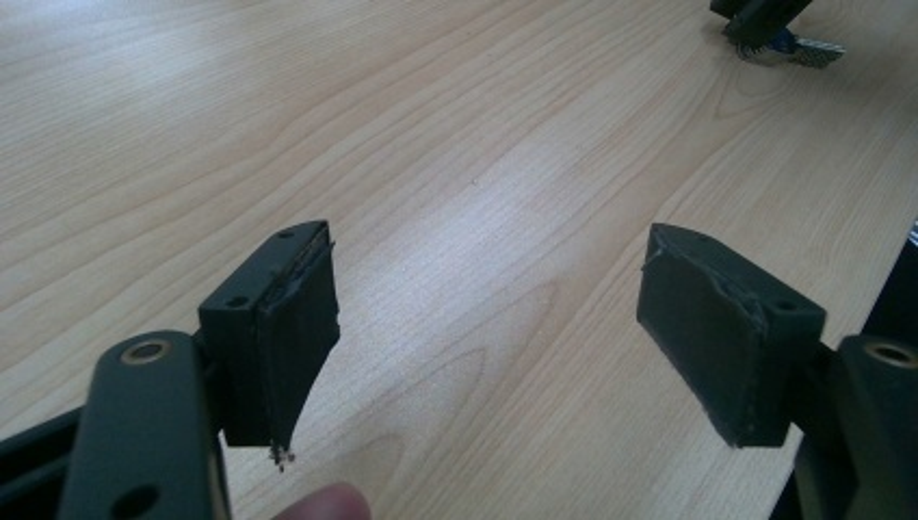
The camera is 15.5cm above the tabletop.
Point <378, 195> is 0.0cm above the tabletop.
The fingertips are 6.5cm off the tabletop.
